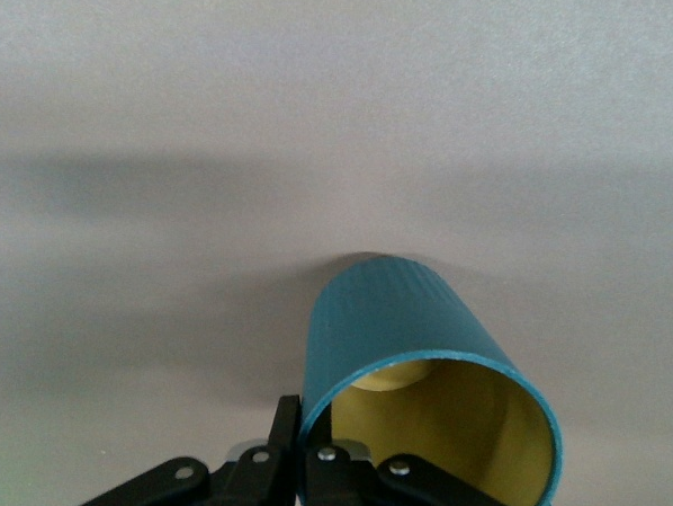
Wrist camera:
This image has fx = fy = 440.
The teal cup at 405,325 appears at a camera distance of 130 mm.
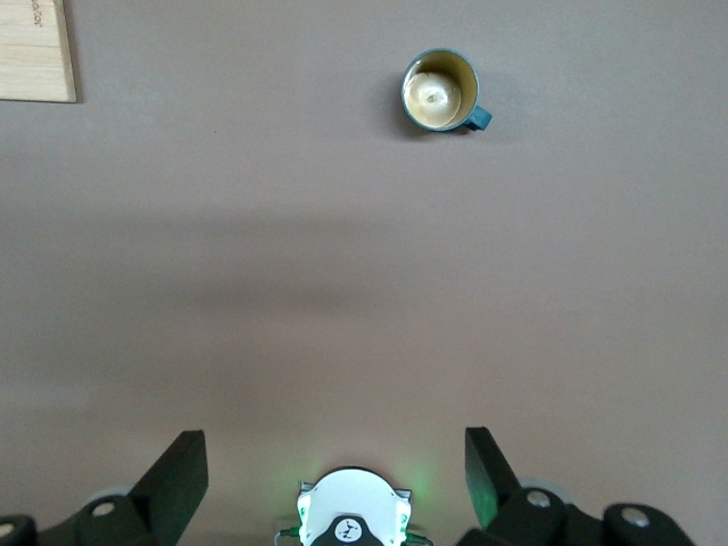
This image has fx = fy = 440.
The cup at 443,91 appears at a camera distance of 544 mm.
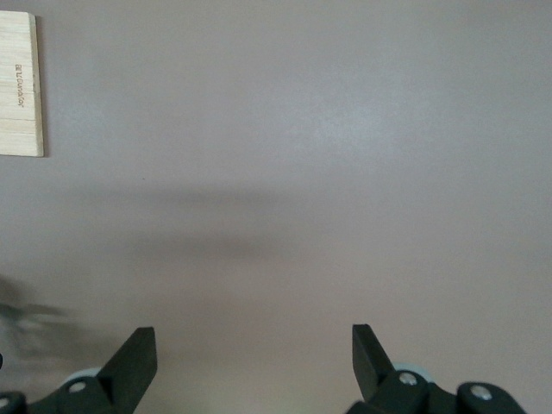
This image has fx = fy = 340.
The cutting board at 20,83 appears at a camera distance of 569 mm.
